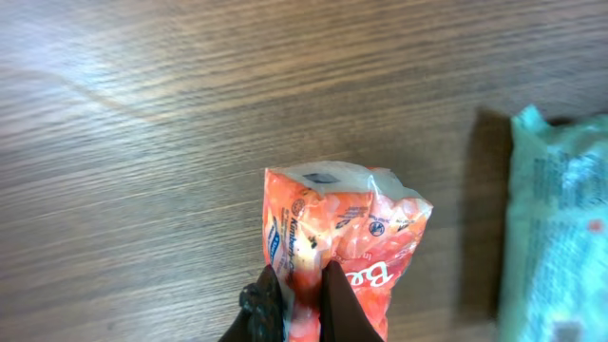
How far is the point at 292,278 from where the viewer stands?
0.249 ft

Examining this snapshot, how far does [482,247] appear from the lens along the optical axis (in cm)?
16.0

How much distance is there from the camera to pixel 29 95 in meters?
0.136

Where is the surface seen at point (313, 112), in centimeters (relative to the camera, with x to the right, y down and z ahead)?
(0.4, -2.7, 14.2)

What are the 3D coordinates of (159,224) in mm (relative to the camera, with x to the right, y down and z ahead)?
(-72, 26, 151)

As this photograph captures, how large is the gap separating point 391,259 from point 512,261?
0.266ft

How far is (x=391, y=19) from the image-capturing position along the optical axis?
0.134 meters

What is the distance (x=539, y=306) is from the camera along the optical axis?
0.452ft

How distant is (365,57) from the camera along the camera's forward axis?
0.451 ft

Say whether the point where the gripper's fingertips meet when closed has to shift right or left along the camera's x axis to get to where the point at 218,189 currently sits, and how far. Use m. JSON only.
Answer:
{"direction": "left", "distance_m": 0.041}

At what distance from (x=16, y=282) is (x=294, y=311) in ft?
0.555

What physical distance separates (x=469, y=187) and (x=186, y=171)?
138mm

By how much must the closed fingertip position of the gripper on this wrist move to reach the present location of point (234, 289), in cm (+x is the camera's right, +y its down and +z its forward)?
(-3.6, 2.8, 6.5)

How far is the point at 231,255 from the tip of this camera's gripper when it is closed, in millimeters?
71

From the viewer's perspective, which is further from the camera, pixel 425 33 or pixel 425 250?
pixel 425 250

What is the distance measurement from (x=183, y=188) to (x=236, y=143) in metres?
0.034

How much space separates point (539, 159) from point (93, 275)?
0.216 metres

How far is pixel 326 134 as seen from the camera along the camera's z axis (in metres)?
0.144

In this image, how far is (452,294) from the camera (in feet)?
0.545

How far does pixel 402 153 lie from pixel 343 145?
0.029 m

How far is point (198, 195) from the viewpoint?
14.8 cm

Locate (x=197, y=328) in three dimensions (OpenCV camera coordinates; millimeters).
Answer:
(-58, 84, 165)

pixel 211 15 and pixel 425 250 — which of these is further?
pixel 425 250

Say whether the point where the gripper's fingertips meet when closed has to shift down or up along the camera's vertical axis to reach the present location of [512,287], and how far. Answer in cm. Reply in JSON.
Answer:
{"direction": "down", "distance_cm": 2.1}
